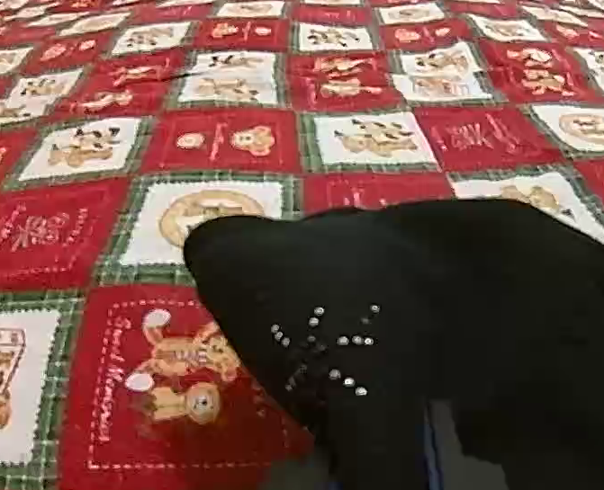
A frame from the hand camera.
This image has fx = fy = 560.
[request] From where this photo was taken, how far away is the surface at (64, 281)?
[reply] 24.1 cm.
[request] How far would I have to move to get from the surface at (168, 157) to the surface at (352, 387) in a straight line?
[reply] 26.0 cm.
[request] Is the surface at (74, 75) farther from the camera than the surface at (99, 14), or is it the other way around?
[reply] The surface at (99, 14).
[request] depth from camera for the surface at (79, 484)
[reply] 16.9 cm.
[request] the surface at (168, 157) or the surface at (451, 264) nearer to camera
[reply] The surface at (451, 264).
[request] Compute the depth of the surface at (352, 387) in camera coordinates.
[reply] 10.0 cm.
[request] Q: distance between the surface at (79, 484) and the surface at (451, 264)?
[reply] 14.4 cm.
